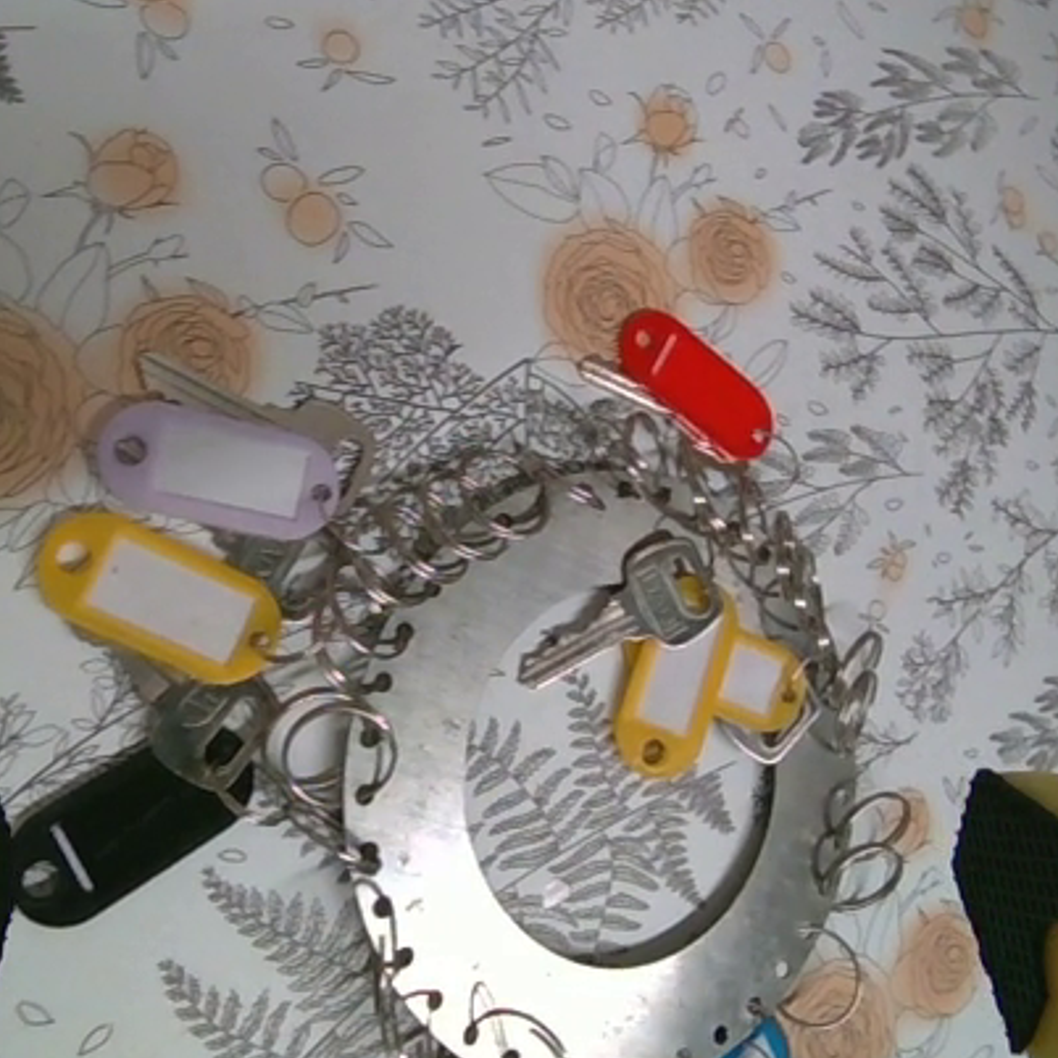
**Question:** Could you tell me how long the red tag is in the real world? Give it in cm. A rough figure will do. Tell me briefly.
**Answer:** Somewhere around 5 cm.

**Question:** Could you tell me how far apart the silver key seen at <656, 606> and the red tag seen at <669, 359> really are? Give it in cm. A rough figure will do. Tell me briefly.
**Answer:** Best guess: 6 cm.

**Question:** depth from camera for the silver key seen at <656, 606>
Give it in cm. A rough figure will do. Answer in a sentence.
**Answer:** That's 24 cm.

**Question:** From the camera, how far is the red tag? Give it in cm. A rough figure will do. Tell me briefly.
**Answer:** Around 26 cm.

